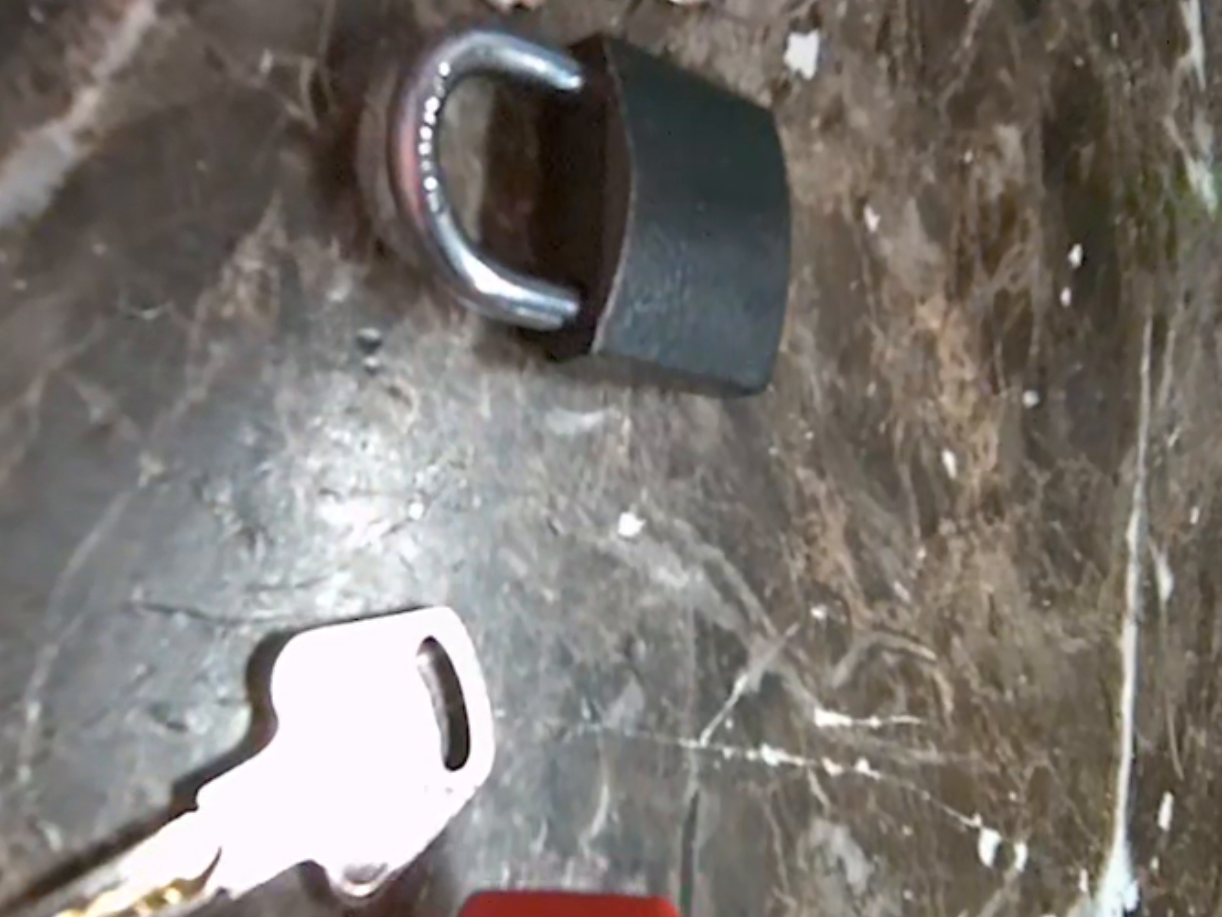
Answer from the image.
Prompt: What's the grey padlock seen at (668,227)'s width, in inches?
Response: 1.2 in

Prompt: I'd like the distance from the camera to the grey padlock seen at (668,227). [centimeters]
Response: 12.6 cm

